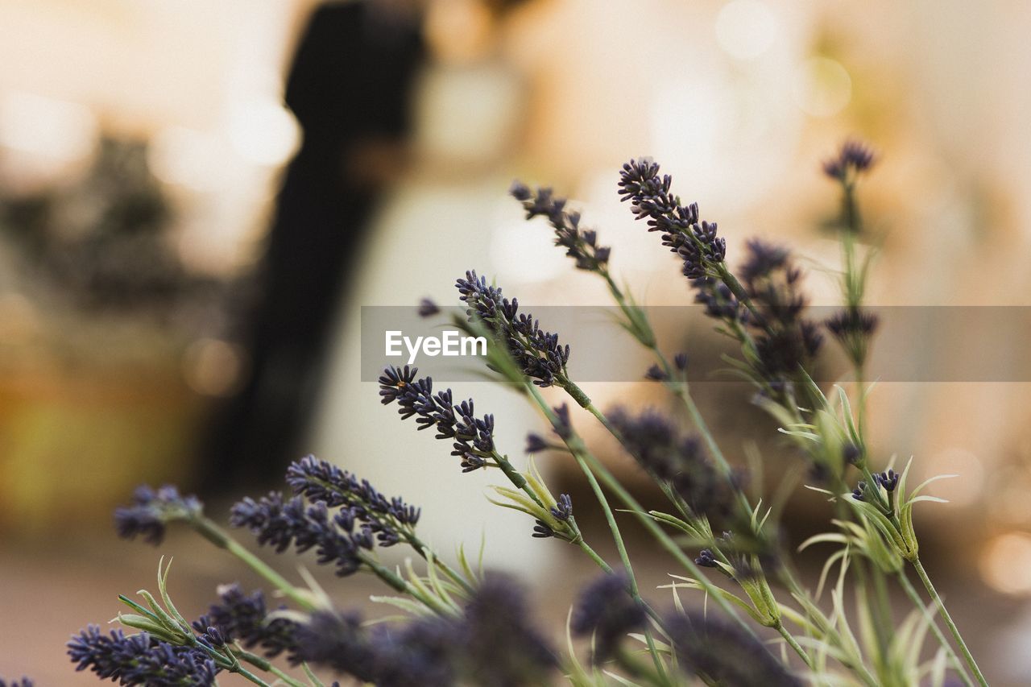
The green stem located at (645, 518) closer than the surface at (413, 388)? Return JSON.
Answer:
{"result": true}
what is distance of the surface at (154, 504) to the camera
(Unit: cm) Return JSON.
Answer:
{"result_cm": 36.7}
Estimate the distance that separates the green stem located at (645, 518) and the surface at (154, 504). (Unit: cm) Return JSON.
Answer:
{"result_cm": 15.8}
Can you tell how far the surface at (697, 267) is from the camera, in cm? Return JSON.
Answer:
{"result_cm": 38.5}
